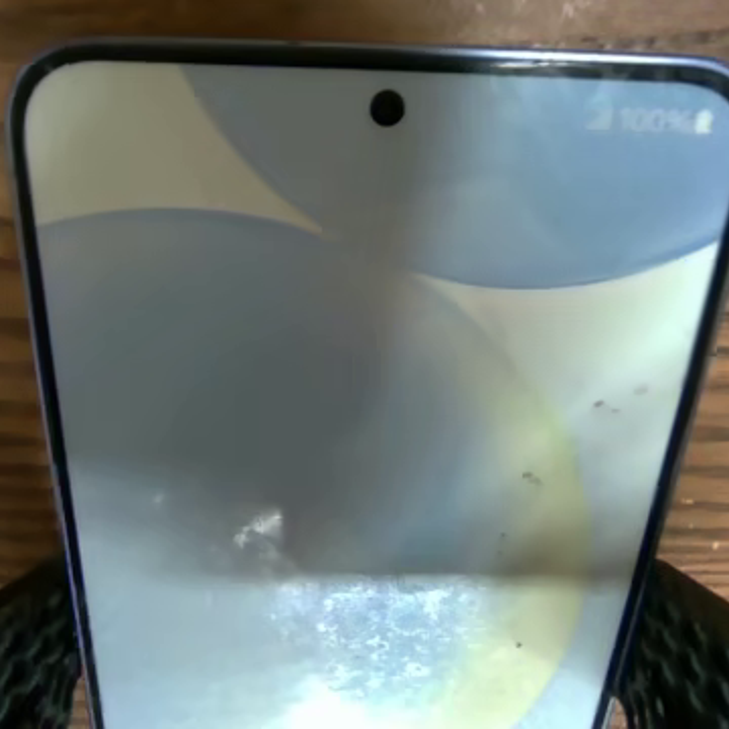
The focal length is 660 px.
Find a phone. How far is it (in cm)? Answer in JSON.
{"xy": [379, 250], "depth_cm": 6.8}
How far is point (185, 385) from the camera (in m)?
0.074
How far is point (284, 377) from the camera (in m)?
0.073
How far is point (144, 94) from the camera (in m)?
0.062
